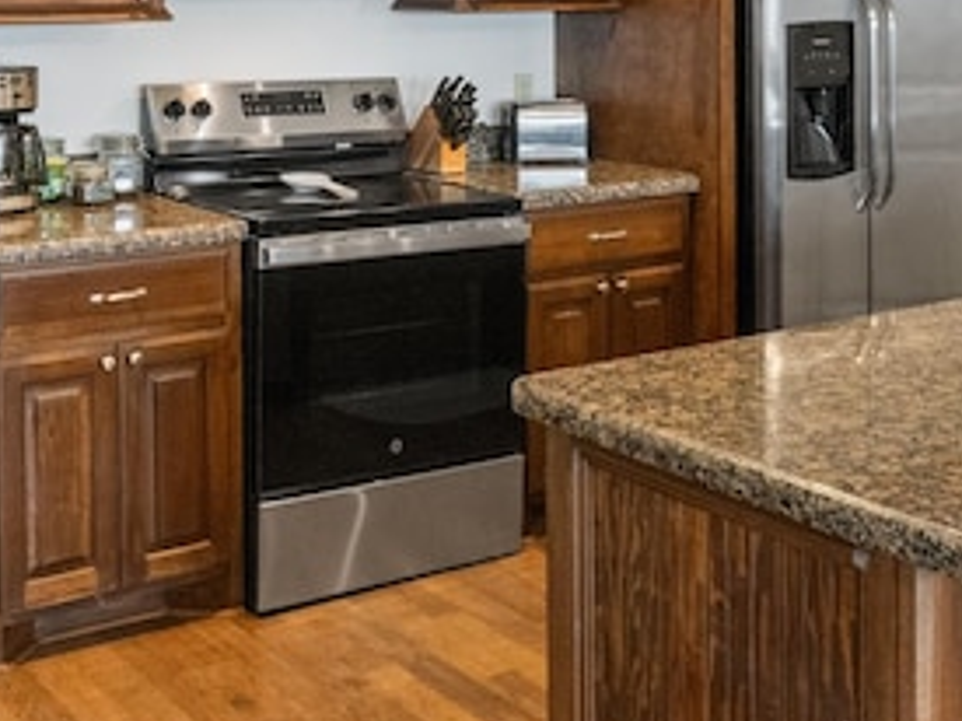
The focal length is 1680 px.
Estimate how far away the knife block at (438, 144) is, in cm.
466.8
